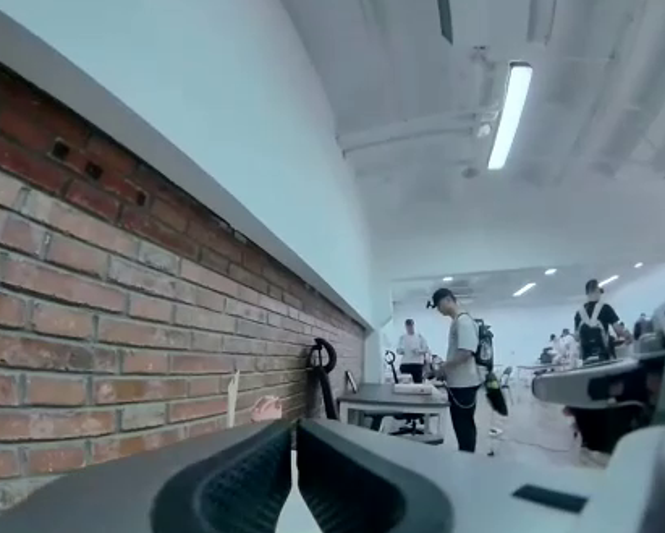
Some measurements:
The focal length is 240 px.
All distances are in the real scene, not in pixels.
Operator: How far from pixel 470,123 is pixel 175,81?
Robot: It comes to 2151mm.
Operator: What's the camera depth reading for pixel 167,240?
Robot: Close to 491mm.
Operator: what is distance of pixel 292,256 to the camera
Robot: It's 916mm away.
Operator: i need the depth for pixel 131,315
Robot: Depth: 374mm.
Operator: For my depth test, please say which of pixel 389,209 and pixel 175,81 is the farther object.
Robot: Pixel 389,209 is the more distant one.
Operator: Straight-line distance, pixel 292,256 to pixel 131,315?
Robot: 608mm or so.
Operator: How far does the camera sit from pixel 470,123?
Robot: Its depth is about 1782mm.
Operator: What distance separates pixel 167,240 from pixel 389,209?
Robot: 3502mm
